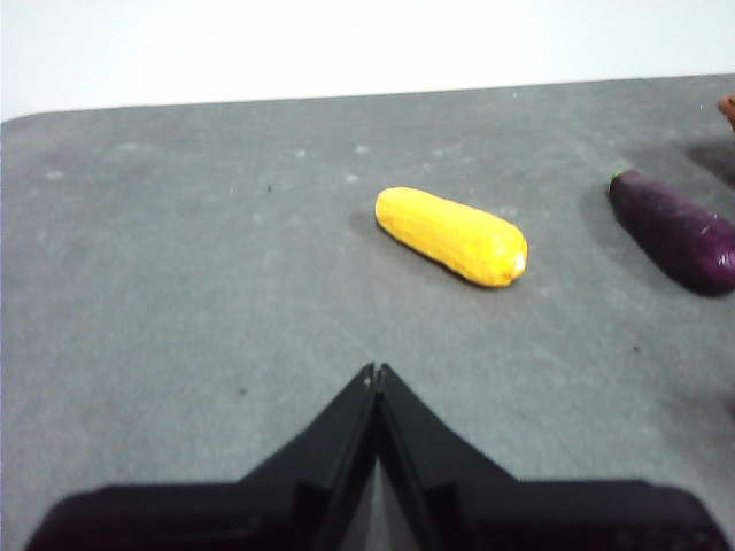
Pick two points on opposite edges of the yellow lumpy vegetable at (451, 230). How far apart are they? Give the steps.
Physical size ≈ 4.3 cm
Opposite edges: (438, 261), (463, 205)
Size in pixels = sqrt((463 - 438)^2 + (261 - 205)^2) = 61 px
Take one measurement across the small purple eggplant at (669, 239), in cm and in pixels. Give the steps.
Physical size ≈ 4.7 cm
Opposite edges: (656, 264), (690, 202)
Size in pixels = sqrt((690 - 656)^2 + (264 - 202)^2) = 71 px
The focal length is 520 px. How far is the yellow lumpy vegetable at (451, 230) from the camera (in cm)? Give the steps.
Depth = focal length * physical size / size in pixels = 520 * 4.3 / 61 = 36.7 cm
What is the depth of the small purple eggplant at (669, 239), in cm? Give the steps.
Depth = focal length * physical size / size in pixels = 520 * 4.7 / 71 = 34.4 cm
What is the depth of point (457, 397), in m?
0.27
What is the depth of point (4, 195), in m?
0.47
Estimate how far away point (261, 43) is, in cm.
65.5
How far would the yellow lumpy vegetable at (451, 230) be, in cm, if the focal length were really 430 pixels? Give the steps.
Depth = focal length * physical size / size in pixels = 430 * 4.3 / 61 = 30.3 cm
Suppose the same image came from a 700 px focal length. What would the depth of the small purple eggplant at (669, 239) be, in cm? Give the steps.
Depth = focal length * physical size / size in pixels = 700 * 4.7 / 71 = 46.3 cm
